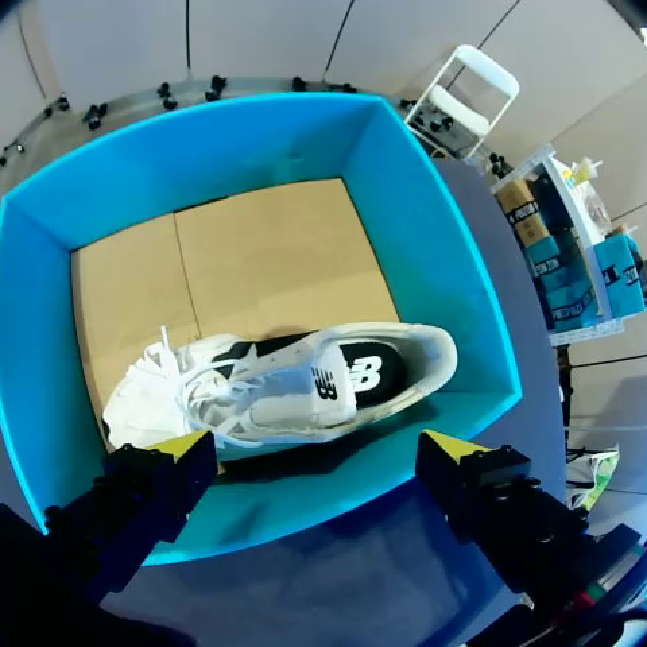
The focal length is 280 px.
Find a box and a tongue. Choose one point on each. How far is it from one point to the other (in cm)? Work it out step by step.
Box: pixel (144, 171), depth ≈ 19.3 cm
Tongue: pixel (309, 394), depth ≈ 17.9 cm
Difference across the image ≈ 24.0 cm
Depth difference = 19.3 - 17.9 = 1.4 cm
Straight-line distance = sqrt(difference across the image^2 + depth difference^2) = sqrt(24.0^2 + 1.4^2) = 24.0 cm
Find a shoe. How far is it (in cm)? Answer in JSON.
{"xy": [276, 394], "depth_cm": 18.0}
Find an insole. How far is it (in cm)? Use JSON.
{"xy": [378, 370], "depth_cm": 25.1}
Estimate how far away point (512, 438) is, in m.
0.338
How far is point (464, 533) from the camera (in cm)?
6.1
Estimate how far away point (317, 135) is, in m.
0.238
